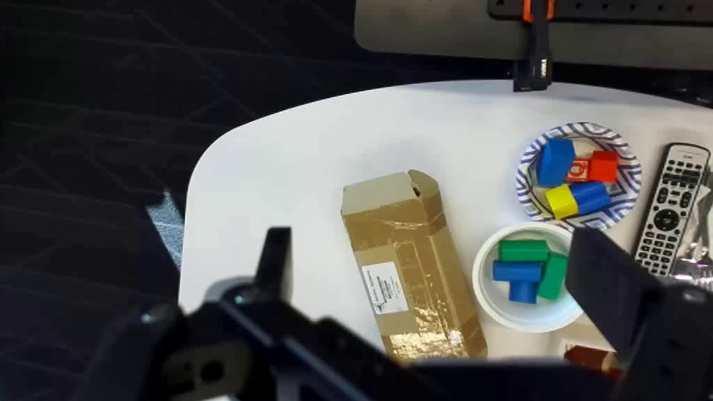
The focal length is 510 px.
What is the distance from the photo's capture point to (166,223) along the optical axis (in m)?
1.704

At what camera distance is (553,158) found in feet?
2.230

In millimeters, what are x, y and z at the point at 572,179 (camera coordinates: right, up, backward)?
(288, 28, -698)

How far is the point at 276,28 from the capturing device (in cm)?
150.0

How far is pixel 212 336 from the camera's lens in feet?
0.364

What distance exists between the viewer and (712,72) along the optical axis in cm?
55.4

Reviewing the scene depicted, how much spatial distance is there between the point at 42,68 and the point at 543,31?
1684mm

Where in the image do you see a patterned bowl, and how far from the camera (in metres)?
(631,179), 0.686 metres

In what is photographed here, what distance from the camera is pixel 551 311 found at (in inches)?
28.47

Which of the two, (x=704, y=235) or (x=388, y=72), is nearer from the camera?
(x=704, y=235)

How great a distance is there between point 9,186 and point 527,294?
5.971 feet

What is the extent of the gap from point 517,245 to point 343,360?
67.1 cm

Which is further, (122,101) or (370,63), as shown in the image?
(122,101)

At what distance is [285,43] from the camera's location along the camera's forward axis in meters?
1.506

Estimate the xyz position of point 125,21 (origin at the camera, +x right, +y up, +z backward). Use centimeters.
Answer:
(-73.1, 56.8, -157.1)

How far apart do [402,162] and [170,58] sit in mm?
1120

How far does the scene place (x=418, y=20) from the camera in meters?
0.603

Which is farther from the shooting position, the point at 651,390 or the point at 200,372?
the point at 200,372
